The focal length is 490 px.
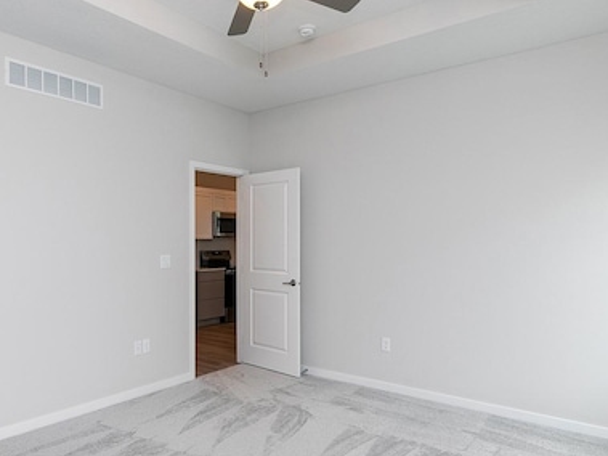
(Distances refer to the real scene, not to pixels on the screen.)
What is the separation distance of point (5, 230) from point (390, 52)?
3.00 meters

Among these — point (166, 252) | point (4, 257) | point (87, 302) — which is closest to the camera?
point (4, 257)

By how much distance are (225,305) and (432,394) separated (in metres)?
4.40

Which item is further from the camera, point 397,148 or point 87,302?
point 397,148

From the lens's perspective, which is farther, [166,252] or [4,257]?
[166,252]

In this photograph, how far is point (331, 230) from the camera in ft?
15.6

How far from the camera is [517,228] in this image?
12.7ft

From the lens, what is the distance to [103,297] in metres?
3.67

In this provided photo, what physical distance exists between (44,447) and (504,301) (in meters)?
3.43

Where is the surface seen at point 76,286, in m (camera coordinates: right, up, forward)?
(-1.73, -0.44, 3.46)

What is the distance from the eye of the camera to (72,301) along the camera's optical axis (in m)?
3.43

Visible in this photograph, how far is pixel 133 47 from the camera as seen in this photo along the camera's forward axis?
342 cm

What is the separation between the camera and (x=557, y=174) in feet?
12.3

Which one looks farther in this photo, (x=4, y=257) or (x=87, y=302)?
(x=87, y=302)

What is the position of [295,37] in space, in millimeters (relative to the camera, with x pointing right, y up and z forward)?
(-87, 1458, 3916)

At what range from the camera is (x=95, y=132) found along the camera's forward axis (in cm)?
366

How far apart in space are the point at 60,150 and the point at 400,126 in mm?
2779

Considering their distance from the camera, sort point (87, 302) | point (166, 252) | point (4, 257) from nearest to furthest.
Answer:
point (4, 257), point (87, 302), point (166, 252)

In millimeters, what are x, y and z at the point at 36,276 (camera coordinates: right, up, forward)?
(-1895, -341, 3187)

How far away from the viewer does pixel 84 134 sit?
3571 mm

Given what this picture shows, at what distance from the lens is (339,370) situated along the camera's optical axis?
464cm

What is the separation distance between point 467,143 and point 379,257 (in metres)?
1.16

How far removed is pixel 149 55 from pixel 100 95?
0.53 m
